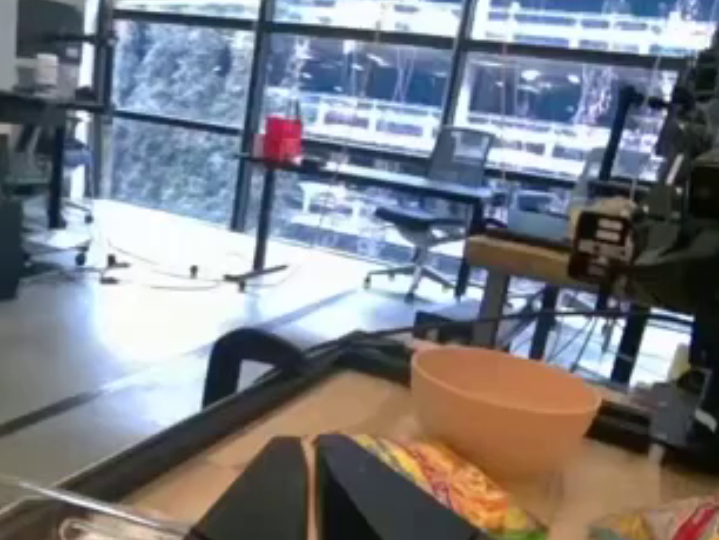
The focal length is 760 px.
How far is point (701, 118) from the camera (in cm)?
63.2
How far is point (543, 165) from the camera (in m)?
4.509
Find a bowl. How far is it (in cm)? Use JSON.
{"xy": [534, 426], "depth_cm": 56.0}
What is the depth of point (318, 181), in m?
5.003
